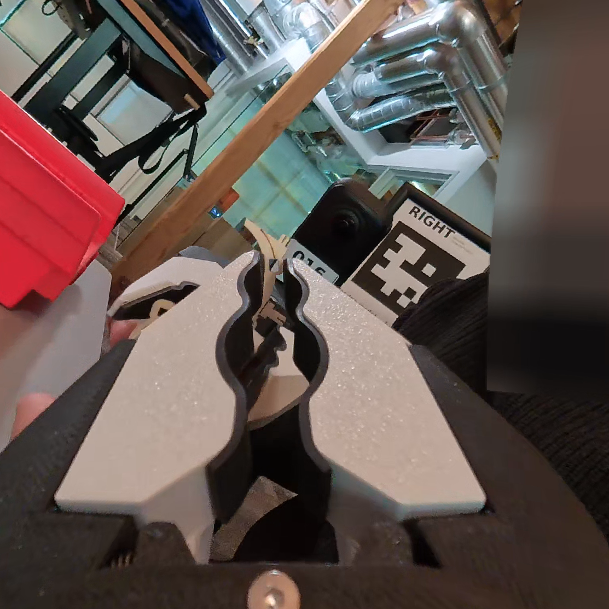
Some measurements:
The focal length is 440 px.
[INFO] lens-to-spot at (324, 103) distance (meters): 4.27
[INFO] the spot at (396, 516) observed depth (meters): 0.06
[INFO] the spot at (217, 248) depth (from camera) (meters): 4.59
